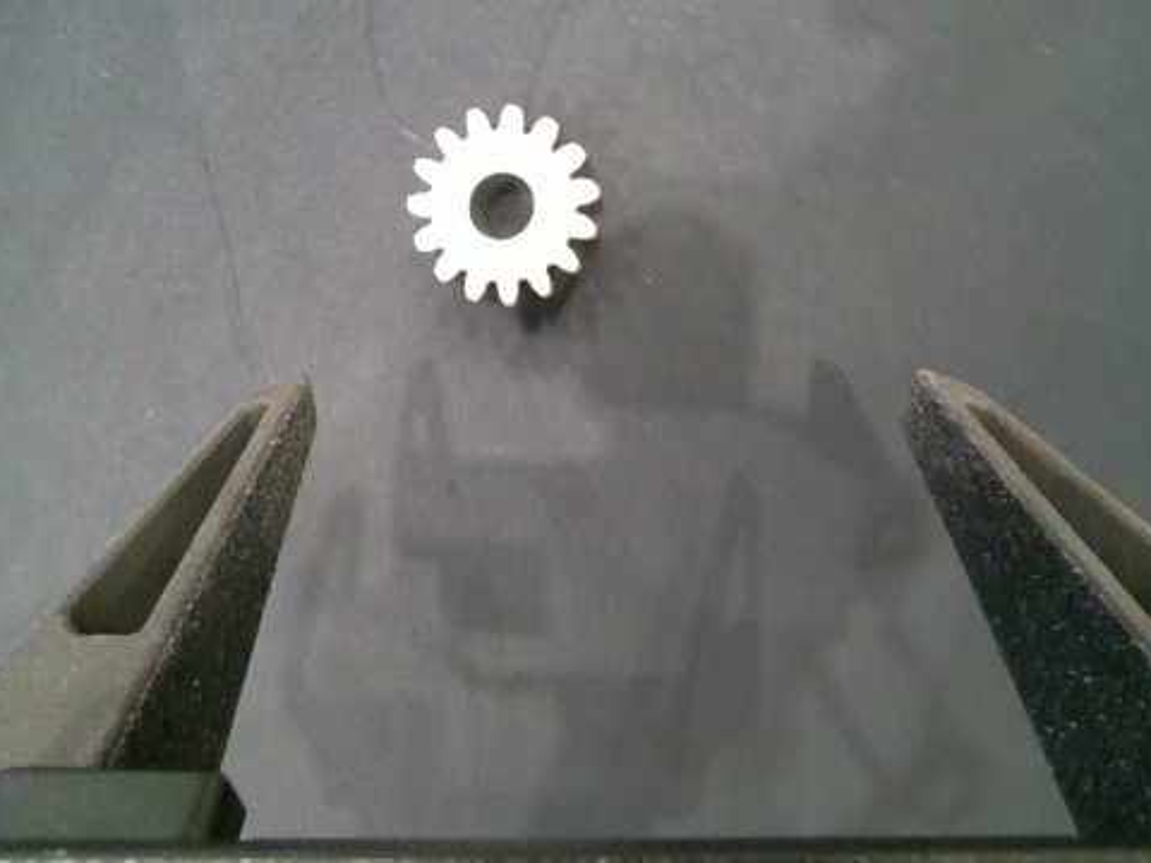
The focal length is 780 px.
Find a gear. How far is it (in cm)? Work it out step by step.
Pixel: (504, 169)
Opposite edges: (497, 290), (510, 106)
Apparent size = sqrt((510 - 497)**2 + (290 - 106)**2) = 184 px
Physical size ~ 4.0 cm
Distance from the camera = focal length * physical size / apparent size = 780 * 4.0 / 184 = 17.0 cm
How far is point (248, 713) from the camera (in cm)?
23.6
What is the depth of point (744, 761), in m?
0.218
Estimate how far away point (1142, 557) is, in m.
0.086
